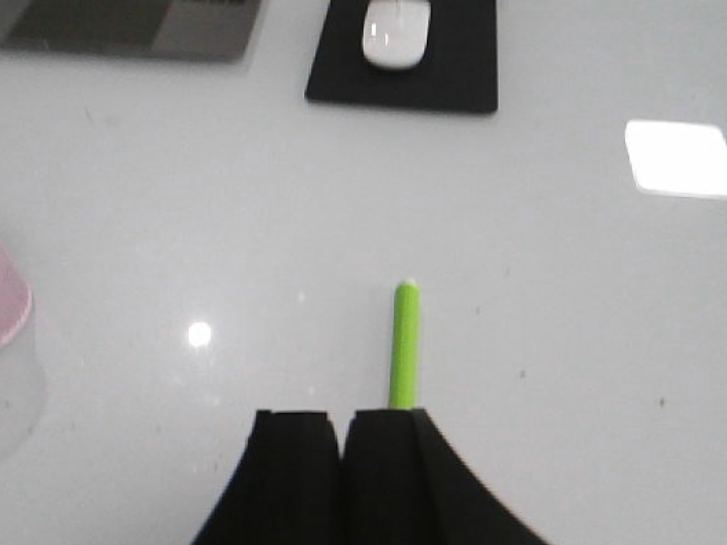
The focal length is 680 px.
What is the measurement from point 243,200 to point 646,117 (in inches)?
13.23

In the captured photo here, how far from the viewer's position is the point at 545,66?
612 millimetres

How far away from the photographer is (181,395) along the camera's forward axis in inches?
15.71

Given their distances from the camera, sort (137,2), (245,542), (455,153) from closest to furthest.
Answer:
(245,542) < (455,153) < (137,2)

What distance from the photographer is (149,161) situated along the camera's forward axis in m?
0.52

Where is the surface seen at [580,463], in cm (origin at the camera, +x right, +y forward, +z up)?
(12.0, 38.4, -10.6)

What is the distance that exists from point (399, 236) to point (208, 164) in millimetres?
162

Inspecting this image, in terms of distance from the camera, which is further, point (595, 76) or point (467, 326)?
point (595, 76)

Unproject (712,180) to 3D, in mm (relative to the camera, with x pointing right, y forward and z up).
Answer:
(261, 528, 69)

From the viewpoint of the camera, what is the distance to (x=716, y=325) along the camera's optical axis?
446 mm

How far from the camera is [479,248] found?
47.9 cm

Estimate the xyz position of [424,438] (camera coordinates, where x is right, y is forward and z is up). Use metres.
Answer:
(0.009, 0.105, -0.026)

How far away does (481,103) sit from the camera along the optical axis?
1.886 ft

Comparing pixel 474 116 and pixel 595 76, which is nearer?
pixel 474 116

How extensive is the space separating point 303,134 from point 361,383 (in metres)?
0.23

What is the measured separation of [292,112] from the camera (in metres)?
0.56

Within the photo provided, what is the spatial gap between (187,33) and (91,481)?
16.25 inches

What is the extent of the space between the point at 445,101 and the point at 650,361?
270 millimetres

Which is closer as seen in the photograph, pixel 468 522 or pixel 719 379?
pixel 468 522

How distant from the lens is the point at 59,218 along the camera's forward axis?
482 mm

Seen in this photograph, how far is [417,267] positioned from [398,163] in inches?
4.11

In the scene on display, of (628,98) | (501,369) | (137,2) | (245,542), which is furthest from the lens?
(137,2)

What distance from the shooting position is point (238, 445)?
38.1 cm
